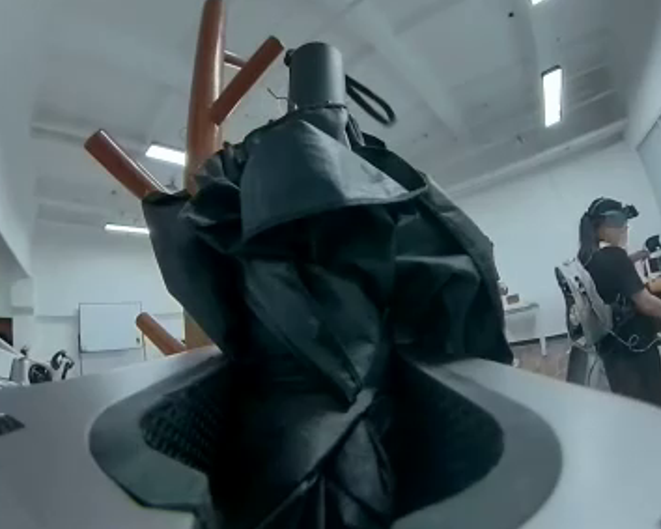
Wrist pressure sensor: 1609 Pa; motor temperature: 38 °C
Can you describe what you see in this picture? A bundle of loose black fabric with a grey cylindrical end fills the middle of the view, with a wooden post with pegs behind it and a person wearing headgear and a backpack on the right of a white room.
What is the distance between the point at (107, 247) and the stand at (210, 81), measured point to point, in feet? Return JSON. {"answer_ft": 19.2}
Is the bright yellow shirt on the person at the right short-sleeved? The shirt is black, not yellow.
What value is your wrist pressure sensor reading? My wrist pressure sensor reads 1609 Pa.
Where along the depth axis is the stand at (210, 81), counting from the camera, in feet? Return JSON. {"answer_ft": 0.7}
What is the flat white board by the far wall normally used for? Writing and drawing notes
